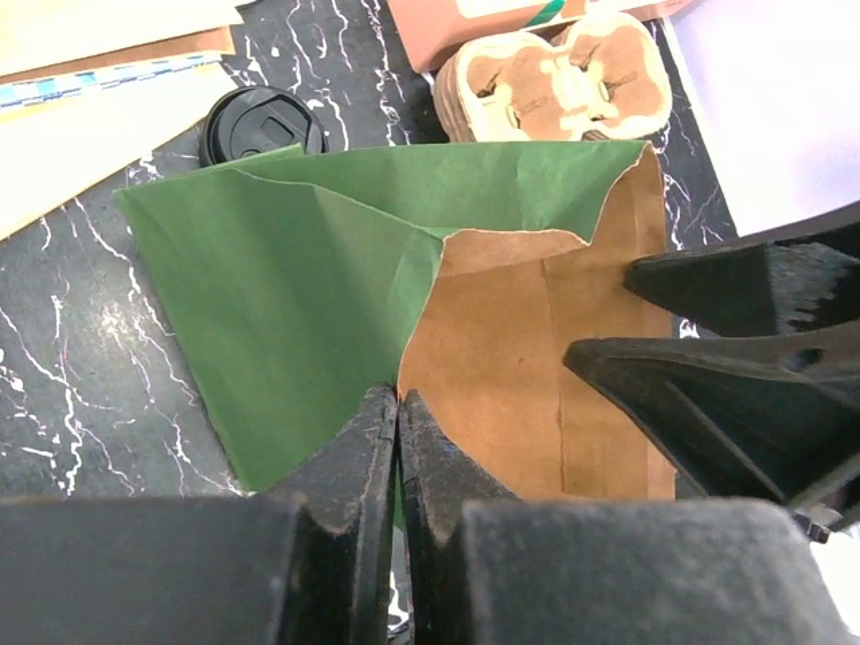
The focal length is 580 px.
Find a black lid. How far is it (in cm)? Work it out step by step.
Pixel: (258, 121)
Endpoints: (205, 128), (314, 116)
Size in the image = sqrt((314 - 205)^2 + (128 - 116)^2) = 110 px
Physical size: about 7.5 cm
Depth = focal length * physical size / size in the image = 580 * 7.5 / 110 = 39.5 cm
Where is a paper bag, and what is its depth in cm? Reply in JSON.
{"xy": [409, 262], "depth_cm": 14.0}
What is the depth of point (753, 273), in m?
0.201
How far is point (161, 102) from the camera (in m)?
0.402
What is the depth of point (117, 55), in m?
0.366
